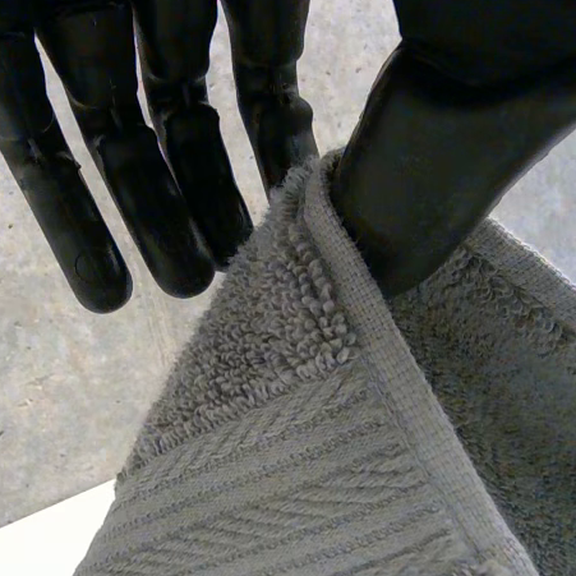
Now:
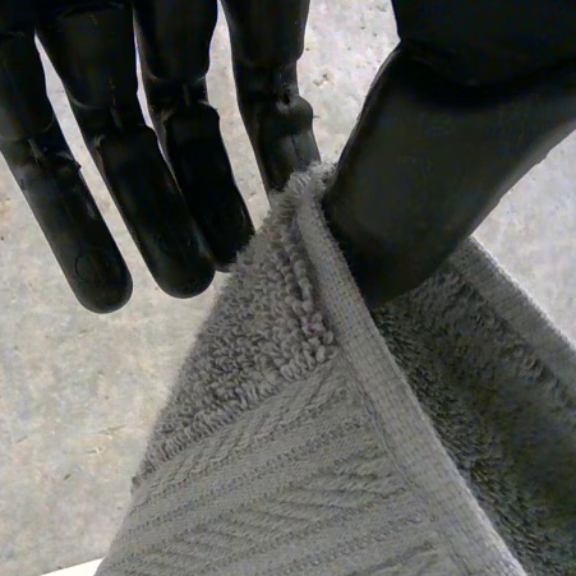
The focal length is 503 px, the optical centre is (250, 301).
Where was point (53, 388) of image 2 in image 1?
out of view
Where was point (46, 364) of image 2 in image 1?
out of view
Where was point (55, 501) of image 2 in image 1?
out of view
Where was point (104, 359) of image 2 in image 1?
[18, 310]
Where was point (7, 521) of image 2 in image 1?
out of view
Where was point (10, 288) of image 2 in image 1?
out of view
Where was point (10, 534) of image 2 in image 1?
out of view
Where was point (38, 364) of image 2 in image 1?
out of view
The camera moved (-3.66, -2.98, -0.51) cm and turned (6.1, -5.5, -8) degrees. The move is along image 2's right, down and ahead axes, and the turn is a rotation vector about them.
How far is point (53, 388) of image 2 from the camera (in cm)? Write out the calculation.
In image 1: out of view, so can't triangulate
Depth ~ 56.2 cm
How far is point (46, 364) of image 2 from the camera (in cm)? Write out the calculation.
In image 1: out of view, so can't triangulate
Depth ~ 56.1 cm
